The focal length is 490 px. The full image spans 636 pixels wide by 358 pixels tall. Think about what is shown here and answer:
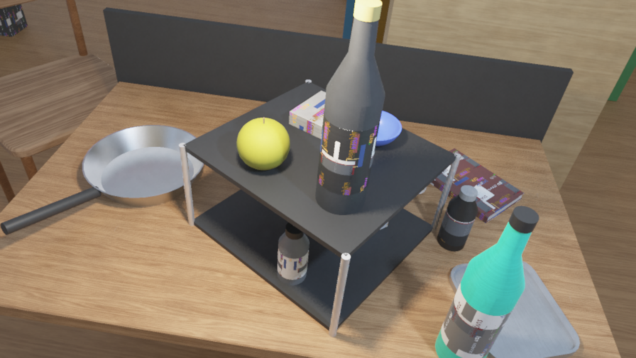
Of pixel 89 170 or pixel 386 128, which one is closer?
pixel 386 128

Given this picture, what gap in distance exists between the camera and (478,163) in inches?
44.60

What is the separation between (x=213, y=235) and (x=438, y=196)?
480 millimetres

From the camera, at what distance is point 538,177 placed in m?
1.14

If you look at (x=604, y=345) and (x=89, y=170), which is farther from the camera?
(x=89, y=170)

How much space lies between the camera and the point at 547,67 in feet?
3.78

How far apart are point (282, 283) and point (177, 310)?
17.6cm

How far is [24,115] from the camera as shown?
1.43 metres

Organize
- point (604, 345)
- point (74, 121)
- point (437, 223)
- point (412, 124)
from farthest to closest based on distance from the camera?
point (74, 121) → point (412, 124) → point (437, 223) → point (604, 345)

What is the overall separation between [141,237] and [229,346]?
27.9 cm

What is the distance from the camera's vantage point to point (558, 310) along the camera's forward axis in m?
0.84

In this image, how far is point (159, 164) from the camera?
3.478ft

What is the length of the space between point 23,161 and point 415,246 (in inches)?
42.41

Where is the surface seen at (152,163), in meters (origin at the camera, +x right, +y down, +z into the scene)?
(-0.355, -0.033, 1.060)

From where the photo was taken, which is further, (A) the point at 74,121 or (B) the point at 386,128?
(A) the point at 74,121

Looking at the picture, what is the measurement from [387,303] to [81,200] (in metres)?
0.58

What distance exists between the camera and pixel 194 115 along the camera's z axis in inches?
48.00

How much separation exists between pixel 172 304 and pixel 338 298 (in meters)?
0.28

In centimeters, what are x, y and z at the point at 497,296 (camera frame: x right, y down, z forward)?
(22.9, 15.0, 63.0)

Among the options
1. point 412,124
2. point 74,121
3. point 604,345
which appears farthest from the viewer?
point 74,121

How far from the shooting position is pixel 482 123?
49.68 inches

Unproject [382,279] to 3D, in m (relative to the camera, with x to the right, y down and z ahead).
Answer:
(0.112, 0.176, 0.863)

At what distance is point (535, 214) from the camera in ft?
1.92
